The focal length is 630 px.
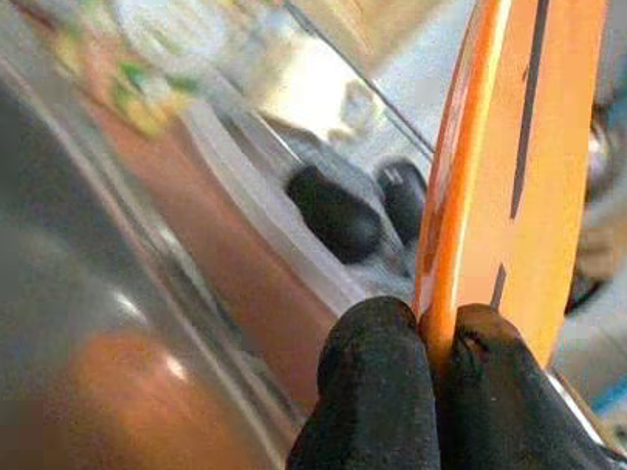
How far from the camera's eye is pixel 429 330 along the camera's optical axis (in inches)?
3.24

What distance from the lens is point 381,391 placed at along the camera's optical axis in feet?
0.22

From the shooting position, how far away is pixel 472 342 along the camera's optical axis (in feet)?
0.26

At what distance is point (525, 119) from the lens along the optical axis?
14.5 cm

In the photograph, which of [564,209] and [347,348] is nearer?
[347,348]

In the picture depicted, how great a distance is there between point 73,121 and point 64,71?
0.05 m

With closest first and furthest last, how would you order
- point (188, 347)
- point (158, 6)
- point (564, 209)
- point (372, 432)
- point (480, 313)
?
1. point (372, 432)
2. point (480, 313)
3. point (564, 209)
4. point (188, 347)
5. point (158, 6)

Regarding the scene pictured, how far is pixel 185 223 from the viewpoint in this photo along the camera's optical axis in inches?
13.13

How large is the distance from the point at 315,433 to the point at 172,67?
1.065 ft

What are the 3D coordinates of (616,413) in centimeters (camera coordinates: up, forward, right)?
(-18.8, 61.5, 31.8)

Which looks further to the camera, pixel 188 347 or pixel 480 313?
pixel 188 347

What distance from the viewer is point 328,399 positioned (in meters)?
0.07

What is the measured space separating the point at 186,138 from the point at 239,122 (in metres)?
0.05

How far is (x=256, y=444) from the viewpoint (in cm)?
22.9

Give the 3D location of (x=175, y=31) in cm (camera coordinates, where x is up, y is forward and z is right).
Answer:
(10.9, 35.1, -7.3)

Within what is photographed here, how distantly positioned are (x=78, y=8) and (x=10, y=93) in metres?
0.08

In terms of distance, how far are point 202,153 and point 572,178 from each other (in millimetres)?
277

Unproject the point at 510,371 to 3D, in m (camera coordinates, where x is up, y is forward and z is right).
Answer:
(-0.016, 0.071, 0.023)

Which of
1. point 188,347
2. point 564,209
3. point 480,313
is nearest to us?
point 480,313

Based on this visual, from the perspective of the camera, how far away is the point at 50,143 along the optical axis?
28.7 cm

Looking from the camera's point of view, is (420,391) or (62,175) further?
(62,175)

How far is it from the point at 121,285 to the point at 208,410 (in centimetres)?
6.5

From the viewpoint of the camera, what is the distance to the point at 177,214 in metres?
0.33
